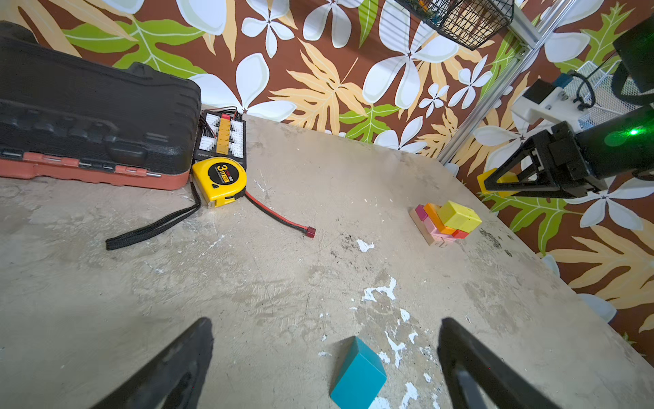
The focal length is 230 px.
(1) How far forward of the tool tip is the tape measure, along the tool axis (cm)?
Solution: 20.4
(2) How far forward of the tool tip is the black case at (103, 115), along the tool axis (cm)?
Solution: 17.6
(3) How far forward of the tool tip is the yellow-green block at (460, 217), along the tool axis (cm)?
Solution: 26.2
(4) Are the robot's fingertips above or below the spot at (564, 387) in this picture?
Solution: above
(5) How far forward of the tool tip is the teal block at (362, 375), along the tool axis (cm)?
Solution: 4.8
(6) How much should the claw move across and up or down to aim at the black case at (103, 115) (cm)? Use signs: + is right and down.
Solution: (-21.4, -5.7)
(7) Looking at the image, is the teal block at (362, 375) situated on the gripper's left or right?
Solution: right
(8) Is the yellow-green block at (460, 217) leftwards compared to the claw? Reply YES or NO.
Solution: NO
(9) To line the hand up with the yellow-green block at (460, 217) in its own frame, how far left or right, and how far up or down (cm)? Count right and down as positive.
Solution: (22.5, 10.4)
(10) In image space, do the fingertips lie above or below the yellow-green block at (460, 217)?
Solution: below
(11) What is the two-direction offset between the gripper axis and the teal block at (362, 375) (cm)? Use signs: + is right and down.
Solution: (3.2, 11.8)
